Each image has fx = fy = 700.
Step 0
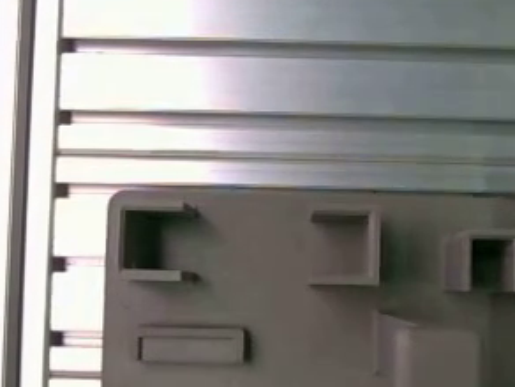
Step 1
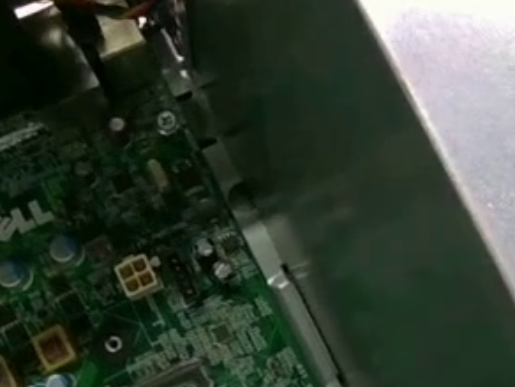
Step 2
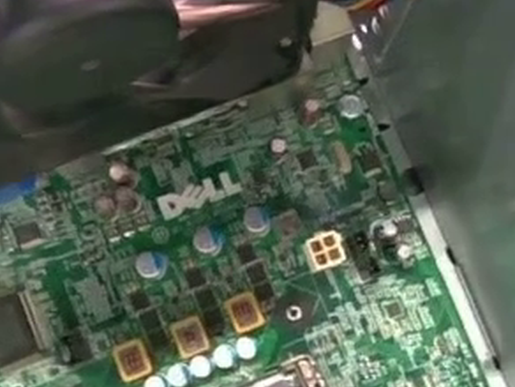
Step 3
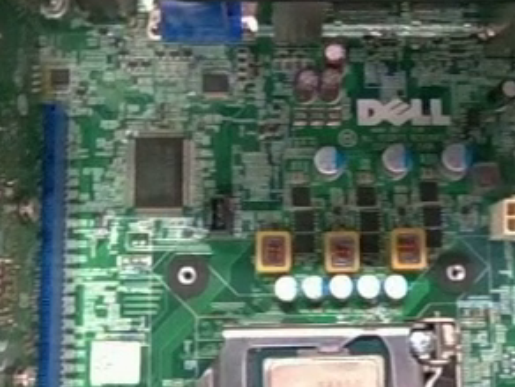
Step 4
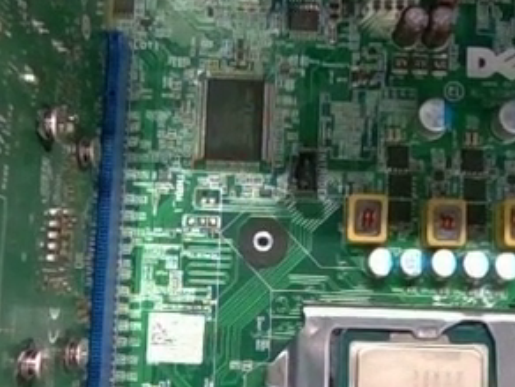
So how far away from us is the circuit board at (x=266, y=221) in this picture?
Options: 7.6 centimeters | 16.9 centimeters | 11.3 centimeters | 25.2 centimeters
16.9 centimeters
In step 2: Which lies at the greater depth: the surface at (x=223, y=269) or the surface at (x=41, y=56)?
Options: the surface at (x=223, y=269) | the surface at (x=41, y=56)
the surface at (x=223, y=269)
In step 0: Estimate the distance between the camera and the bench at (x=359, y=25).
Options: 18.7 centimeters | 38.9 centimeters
38.9 centimeters
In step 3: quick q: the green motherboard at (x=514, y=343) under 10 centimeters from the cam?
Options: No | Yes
No
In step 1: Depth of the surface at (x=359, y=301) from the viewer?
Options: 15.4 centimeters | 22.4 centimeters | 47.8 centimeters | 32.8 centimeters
15.4 centimeters
